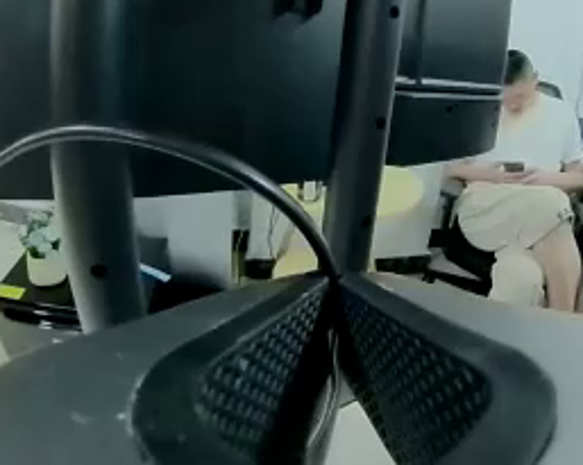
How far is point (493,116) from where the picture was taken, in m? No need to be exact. ~0.52 m
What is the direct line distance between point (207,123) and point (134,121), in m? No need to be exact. ~0.06 m
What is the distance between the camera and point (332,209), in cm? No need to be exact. ~32 cm
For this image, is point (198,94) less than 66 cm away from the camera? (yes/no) Yes
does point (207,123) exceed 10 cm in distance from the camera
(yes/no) Yes
